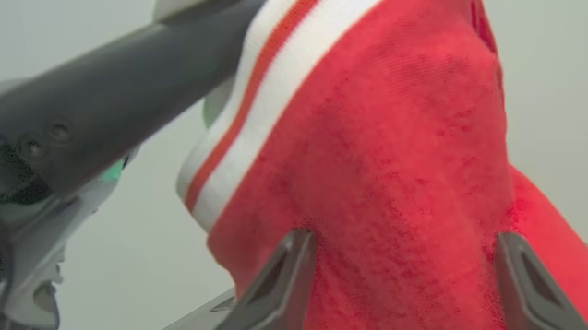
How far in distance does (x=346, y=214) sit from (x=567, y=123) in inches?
29.13

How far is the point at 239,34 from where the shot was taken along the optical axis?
12.1cm

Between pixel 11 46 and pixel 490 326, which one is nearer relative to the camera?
pixel 490 326

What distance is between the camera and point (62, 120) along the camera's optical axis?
0.113m

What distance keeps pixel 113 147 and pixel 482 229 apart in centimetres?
9.2

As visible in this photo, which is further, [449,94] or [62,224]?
[62,224]

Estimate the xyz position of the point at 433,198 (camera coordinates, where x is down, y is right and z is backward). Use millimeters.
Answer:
(8, 32, -101)

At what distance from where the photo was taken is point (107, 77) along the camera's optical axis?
0.376 feet

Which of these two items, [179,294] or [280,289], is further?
[179,294]

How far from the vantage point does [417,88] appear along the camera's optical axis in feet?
0.334

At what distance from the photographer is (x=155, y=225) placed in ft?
2.599

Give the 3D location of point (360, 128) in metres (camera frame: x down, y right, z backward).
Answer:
(-0.008, 0.015, -0.100)

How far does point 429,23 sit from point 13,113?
0.093 meters

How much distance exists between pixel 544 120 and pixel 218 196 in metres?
0.761

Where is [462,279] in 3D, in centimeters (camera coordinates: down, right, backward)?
(2.7, 3.9, -9.9)

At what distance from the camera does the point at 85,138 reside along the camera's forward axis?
0.116 meters

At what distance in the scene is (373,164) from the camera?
10.1 centimetres

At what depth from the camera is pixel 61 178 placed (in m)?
0.117

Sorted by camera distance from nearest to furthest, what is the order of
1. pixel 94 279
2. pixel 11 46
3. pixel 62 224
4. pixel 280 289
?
pixel 280 289, pixel 62 224, pixel 11 46, pixel 94 279

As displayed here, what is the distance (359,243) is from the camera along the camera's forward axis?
0.350 ft

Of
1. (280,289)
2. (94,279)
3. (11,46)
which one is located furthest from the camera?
(94,279)

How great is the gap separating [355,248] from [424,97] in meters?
0.039

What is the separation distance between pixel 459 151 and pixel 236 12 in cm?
6.5
